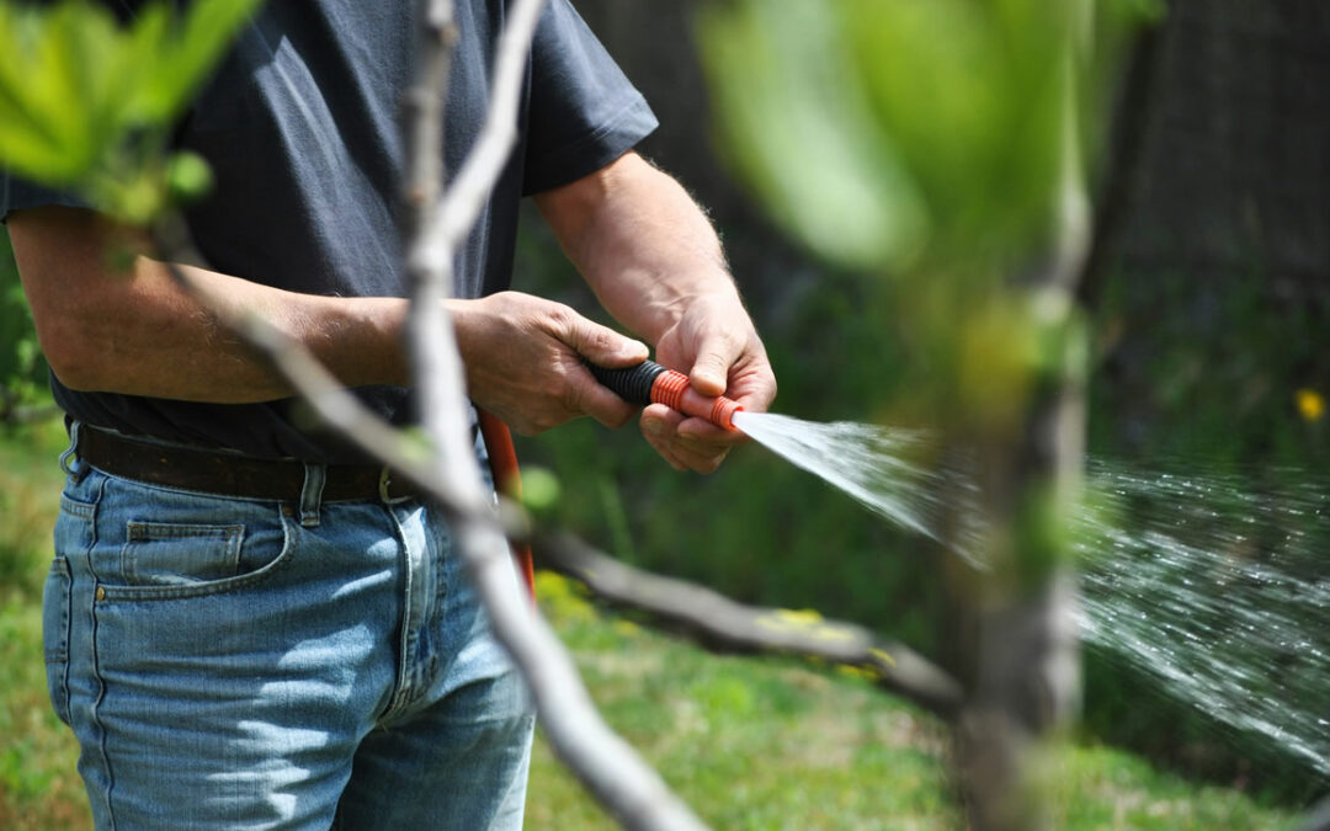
The distance separating the spray nozzle seen at (666,392) and the orange hose seen at (507,483) is roughly 0.2 meters.
From where the picture was taken, the spot at pixel (985,95) is about 0.7 meters away.
From the look of it, the spray nozzle is 1.4 meters from the camera.
The orange hose seen at (507,483) lies at roughly 1.6 meters from the camera.
The depth of the black ribbed nozzle grip is 1.5 meters.
The z-distance from the camera to the spot at pixel (392,400) is 1.5 meters.
The estimated depth of the spot at pixel (844,181) from the camera is 0.7 meters.
The distance between the lens and the spot at pixel (76,140) is 0.7 meters.
